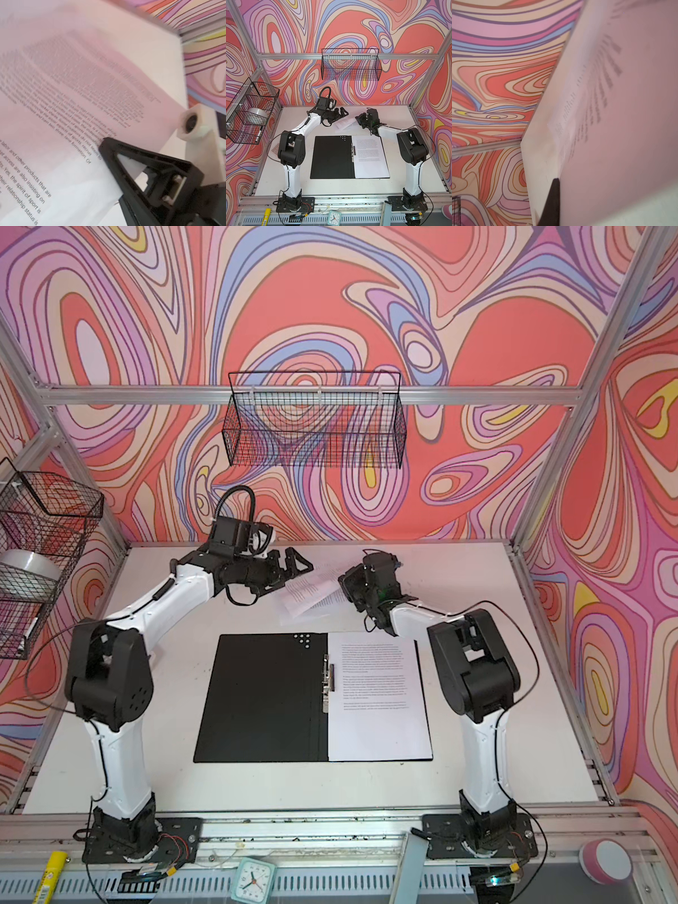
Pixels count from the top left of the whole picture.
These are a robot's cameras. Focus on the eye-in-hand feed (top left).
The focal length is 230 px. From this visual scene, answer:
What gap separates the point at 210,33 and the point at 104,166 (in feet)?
1.990

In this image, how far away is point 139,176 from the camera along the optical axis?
224 mm

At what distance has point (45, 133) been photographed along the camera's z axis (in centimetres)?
20.6

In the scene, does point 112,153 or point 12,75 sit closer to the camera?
point 112,153

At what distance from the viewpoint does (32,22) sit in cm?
29.2

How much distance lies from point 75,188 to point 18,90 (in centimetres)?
11.6

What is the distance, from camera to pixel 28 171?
175 mm

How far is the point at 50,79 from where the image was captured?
262 mm

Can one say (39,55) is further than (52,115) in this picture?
Yes

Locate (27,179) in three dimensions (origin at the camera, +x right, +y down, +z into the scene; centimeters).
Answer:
(-6.8, 4.8, 17.1)

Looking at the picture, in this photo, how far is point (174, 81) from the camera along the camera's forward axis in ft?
2.013

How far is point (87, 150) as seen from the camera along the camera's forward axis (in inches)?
8.11

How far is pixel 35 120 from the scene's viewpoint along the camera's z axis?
214mm

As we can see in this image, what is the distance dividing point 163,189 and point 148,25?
0.410 meters

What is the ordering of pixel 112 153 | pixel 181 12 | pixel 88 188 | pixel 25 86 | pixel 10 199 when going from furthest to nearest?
pixel 181 12 → pixel 25 86 → pixel 112 153 → pixel 88 188 → pixel 10 199

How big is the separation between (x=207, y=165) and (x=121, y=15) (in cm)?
32.1

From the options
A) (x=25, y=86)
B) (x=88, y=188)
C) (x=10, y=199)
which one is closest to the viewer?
(x=10, y=199)

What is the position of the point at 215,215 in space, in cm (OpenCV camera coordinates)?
(7.1, 6.9, 17.2)

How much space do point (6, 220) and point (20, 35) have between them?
0.662 feet

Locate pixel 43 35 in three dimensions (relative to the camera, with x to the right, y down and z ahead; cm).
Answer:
(-9.1, -9.1, 30.0)

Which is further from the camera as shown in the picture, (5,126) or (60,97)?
(60,97)

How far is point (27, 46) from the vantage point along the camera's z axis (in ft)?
0.903

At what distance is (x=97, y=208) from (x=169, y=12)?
0.533 meters
